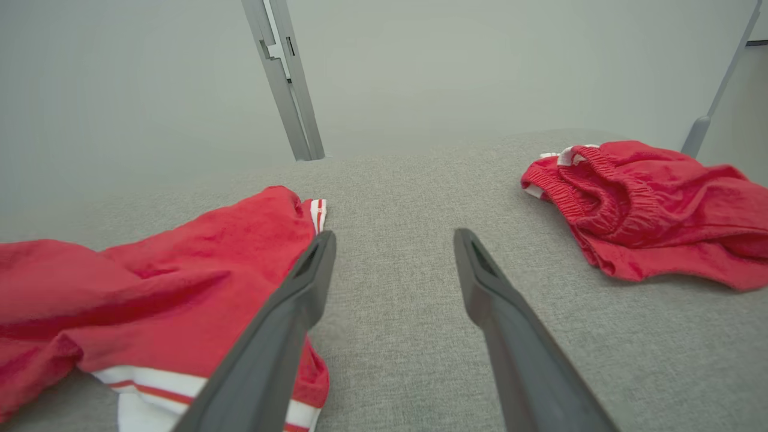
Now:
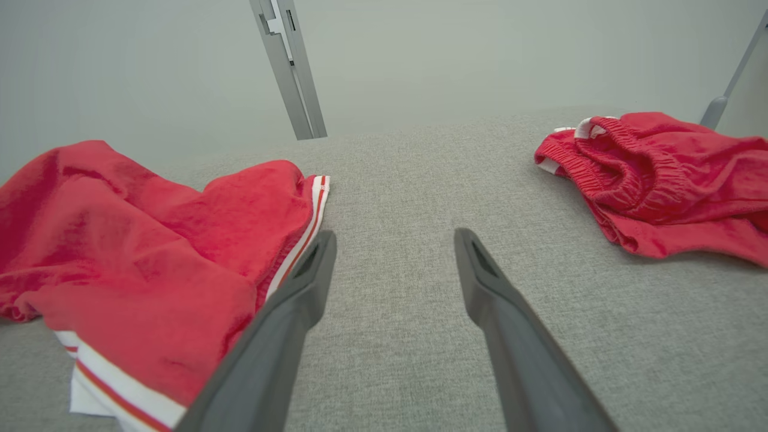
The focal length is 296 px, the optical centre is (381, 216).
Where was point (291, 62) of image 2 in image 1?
[289, 80]
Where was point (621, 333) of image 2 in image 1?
[600, 353]
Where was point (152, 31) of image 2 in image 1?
[156, 55]
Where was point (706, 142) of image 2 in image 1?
[678, 171]
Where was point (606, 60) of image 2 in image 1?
[592, 83]
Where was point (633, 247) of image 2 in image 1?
[611, 271]
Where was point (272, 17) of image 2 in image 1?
[272, 42]
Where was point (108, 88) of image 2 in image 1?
[111, 108]
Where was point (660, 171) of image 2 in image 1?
[635, 200]
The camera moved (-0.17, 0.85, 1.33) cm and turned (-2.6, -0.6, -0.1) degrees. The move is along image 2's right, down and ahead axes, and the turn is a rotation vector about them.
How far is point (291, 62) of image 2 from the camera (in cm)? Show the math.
Match in image 1: (289, 80)
Lens distortion: small
Without the rotation = (289, 80) rotated by (2.6, 0.6, 0.1) degrees = (291, 64)
Disparity in y = 64 - 62 = 2 px, too small to triangulate
Depth ~ 61.2 cm
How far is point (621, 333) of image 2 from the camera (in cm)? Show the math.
Match in image 1: (600, 353)
Lens distortion: too large to triangulate
Depth ~ 15.3 cm
